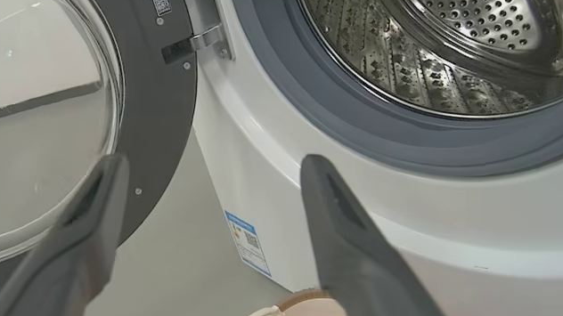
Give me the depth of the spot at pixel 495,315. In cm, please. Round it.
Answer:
39 cm
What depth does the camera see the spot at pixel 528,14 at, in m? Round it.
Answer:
0.55 m
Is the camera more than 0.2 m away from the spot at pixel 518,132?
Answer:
yes
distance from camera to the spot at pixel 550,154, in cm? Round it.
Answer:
30 cm
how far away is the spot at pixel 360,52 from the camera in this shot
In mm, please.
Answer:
582 mm
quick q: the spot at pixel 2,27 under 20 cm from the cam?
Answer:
no
